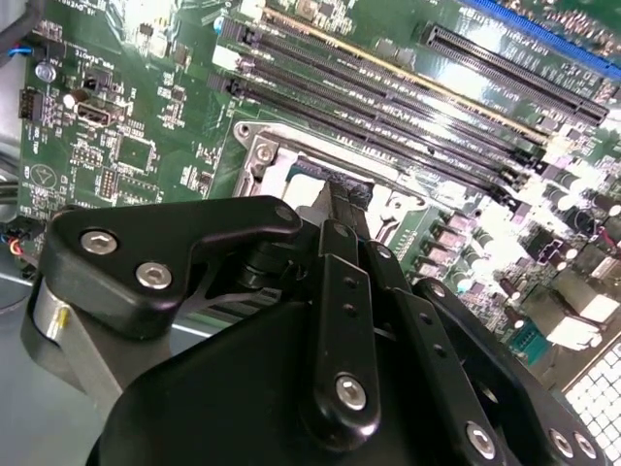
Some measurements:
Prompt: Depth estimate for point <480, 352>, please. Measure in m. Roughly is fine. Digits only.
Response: 0.10

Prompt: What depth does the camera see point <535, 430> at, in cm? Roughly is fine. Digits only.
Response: 8

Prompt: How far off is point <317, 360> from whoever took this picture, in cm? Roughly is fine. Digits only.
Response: 7

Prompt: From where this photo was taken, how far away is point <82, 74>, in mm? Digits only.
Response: 166

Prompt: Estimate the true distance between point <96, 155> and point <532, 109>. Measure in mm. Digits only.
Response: 205

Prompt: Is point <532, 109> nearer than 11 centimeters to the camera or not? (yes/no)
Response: no

